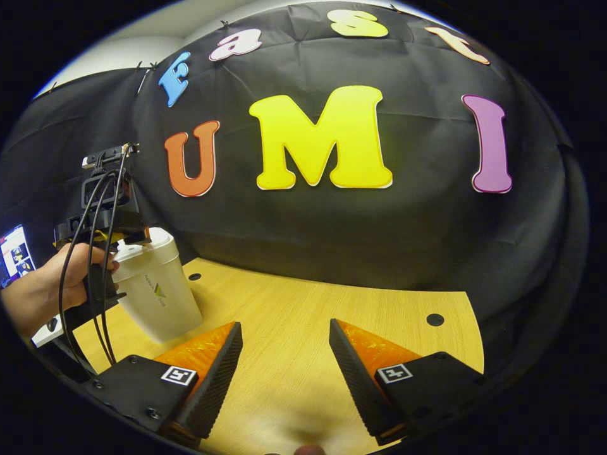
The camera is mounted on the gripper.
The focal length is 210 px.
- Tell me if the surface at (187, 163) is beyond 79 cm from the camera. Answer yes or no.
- no
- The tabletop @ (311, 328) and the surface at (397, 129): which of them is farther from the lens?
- the tabletop @ (311, 328)
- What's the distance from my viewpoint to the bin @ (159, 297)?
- 32.8 cm
